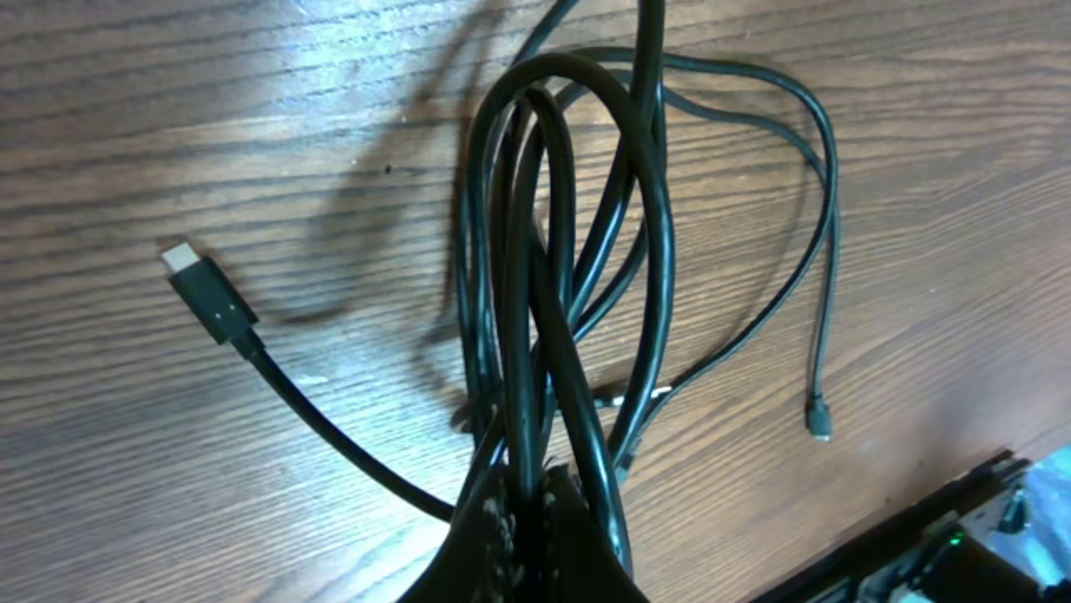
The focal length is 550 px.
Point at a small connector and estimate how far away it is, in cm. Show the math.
Pixel: (203, 285)
Endpoints: (172, 247), (255, 353)
Span in pixels = sqrt((255 - 172)^2 + (353 - 247)^2) = 135 px
Real span: about 3.8 cm
Depth = focal length * real span / span in pixels = 550 * 3.8 / 135 = 15.5 cm
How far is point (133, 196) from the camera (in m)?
0.140
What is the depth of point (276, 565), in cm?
20.5
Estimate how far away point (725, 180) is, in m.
0.229
